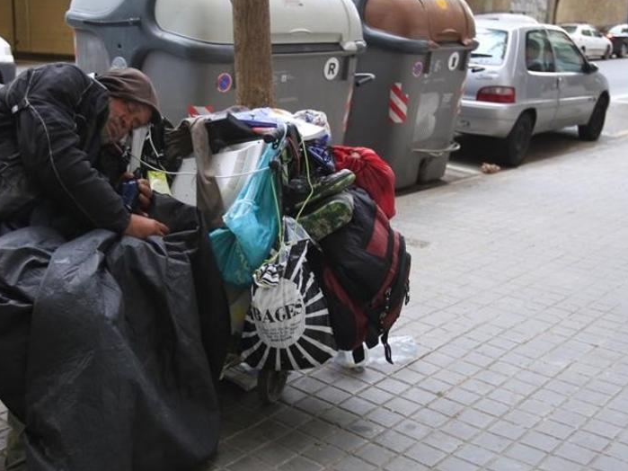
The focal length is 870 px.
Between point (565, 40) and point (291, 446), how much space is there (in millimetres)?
9450

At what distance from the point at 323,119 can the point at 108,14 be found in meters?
2.82

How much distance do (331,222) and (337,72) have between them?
397 centimetres

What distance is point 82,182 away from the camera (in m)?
2.99

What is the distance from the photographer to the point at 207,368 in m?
3.14

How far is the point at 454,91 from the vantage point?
8926 millimetres

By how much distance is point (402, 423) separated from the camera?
376cm

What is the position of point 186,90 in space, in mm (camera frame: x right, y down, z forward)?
(-885, -1009, 5973)

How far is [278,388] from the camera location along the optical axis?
3.84m

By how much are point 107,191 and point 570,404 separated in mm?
2314

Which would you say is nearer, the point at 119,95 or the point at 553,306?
the point at 119,95

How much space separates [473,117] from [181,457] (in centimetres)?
798

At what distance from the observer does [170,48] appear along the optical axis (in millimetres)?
5901

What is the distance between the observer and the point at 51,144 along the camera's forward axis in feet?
9.68

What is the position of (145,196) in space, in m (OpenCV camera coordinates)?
(-0.67, -0.15, 3.38)

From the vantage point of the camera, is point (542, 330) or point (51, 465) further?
point (542, 330)

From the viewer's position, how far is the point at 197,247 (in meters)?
3.21

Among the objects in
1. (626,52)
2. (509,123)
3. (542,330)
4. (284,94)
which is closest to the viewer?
(542,330)

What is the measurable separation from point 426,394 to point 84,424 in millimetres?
1869

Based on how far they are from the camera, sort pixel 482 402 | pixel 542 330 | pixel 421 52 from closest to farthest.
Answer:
pixel 482 402 < pixel 542 330 < pixel 421 52

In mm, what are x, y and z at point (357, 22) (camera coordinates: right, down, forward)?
(356, -1774, 7310)

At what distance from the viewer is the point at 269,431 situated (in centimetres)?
361
